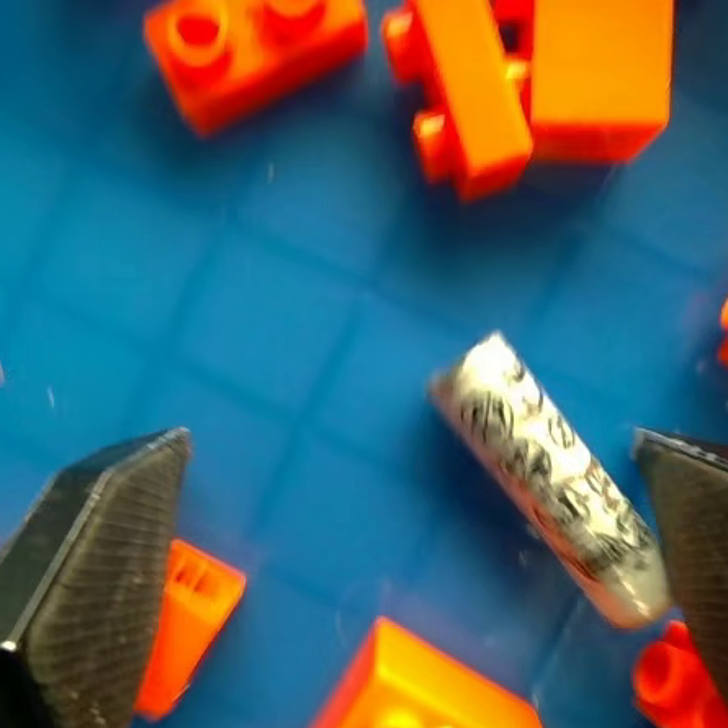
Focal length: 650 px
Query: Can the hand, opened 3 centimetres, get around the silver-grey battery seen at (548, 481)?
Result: Yes
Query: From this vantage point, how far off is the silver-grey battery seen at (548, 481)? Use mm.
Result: Approximately 95 millimetres
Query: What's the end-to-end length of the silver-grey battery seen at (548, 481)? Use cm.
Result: Approximately 4.8 centimetres
